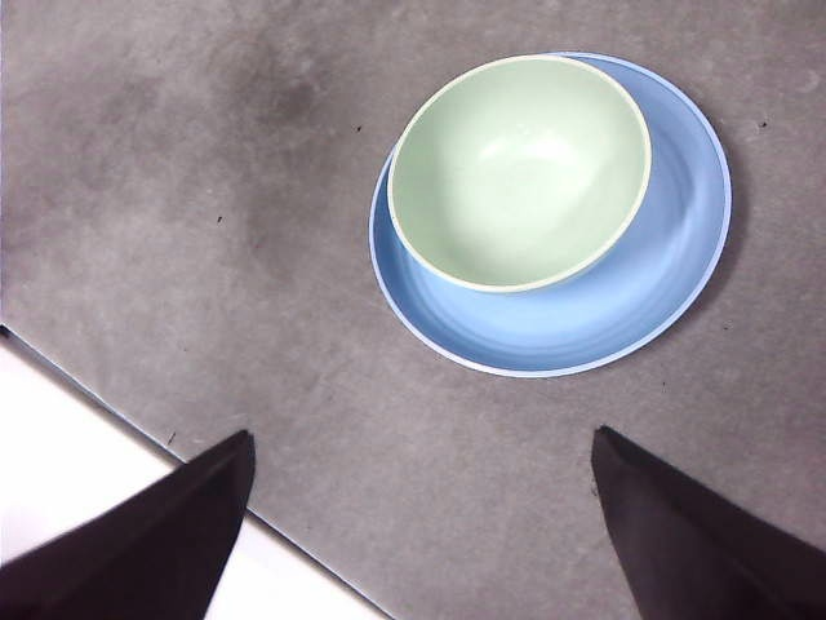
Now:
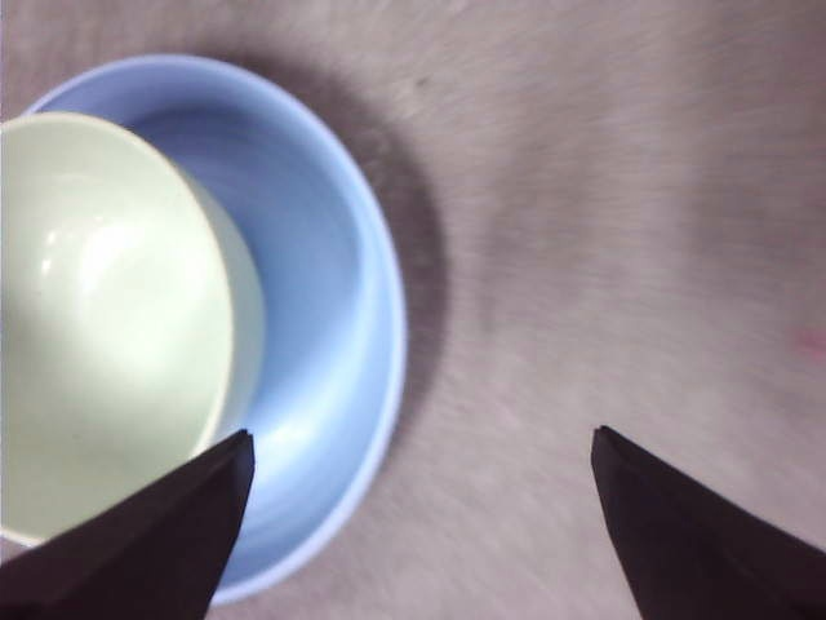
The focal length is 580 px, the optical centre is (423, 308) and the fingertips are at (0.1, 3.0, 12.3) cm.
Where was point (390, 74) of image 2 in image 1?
[742, 114]
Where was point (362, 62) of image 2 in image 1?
[725, 102]
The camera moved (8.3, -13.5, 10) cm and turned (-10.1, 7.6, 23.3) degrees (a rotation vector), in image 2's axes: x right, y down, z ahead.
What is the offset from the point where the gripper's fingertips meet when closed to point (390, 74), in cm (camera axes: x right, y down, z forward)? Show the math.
Match in image 1: (742, 114)
Lens distortion: small
Without the rotation = (742, 114) rotated by (10.1, -7.6, -23.3) degrees = (550, -95)
Shift in y = -95 - 74 = -169 px
Pixels from centre = -95 - 308 = -403 px
Depth = (focal length * move down - pixels from centre * move ahead) / shift = (580 * (-13.5) - (-403) * 10) / (-169) = (-7830 - (-4030)) / (-169) = -3800 / (-169) = 22.5 cm
Right of the camera = (x - centre x) * depth / focal length = (390 - 423) * 22.5 / 580 = -1.3 cm
Down from the camera = (y - centre y) * depth / focal length = (74 - 308) * 22.5 / 580 = -9.1 cm
Offset = (right, down, depth) - fingertips = (-1.3, -9.1, 22.5) - (0.1, 3.0, 12.3) = (-1.4, -12.1, 10.2) cm
Is that point where the fingertips would close? no
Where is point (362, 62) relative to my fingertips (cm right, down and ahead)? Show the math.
Match in image 1: (725, 102)
Lens distortion: small
Without the rotation = (725, 102) rotated by (10.1, -7.6, -23.3) degrees = (530, -102)
Shift in x = 530 - 362 = 168 px
Pixels from centre = 530 - 423 = 107 px
Depth = (focal length * move right - pixels from centre * move ahead) / shift = (580 * 8.3 - 107 * 10) / 168 = (4814 - 1070) / 168 = 3744 / 168 = 22.3 cm
Right of the camera = (x - centre x) * depth / focal length = (362 - 423) * 22.3 / 580 = -2.3 cm
Down from the camera = (y - centre y) * depth / focal length = (62 - 308) * 22.3 / 580 = -9.5 cm
Offset = (right, down, depth) - fingertips = (-2.3, -9.5, 22.3) - (0.1, 3.0, 12.3) = (-2.4, -12.5, 10.0) cm
Is that point where the fingertips would close? no
